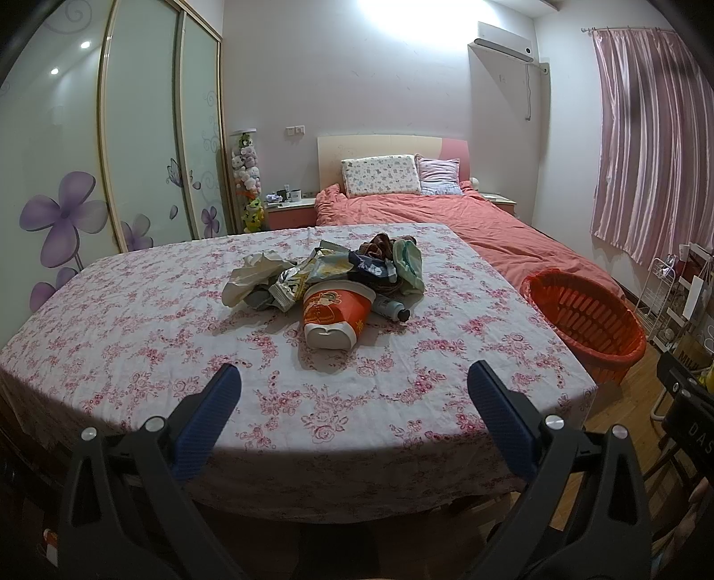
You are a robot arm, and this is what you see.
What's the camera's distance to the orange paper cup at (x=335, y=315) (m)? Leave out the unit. 0.30
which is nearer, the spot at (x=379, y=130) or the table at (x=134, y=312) table at (x=134, y=312)
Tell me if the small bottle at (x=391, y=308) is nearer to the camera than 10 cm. No.
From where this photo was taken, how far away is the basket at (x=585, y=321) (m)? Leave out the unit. 0.45
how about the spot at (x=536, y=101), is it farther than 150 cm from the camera Yes.
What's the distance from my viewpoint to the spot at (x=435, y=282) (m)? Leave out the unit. 0.43
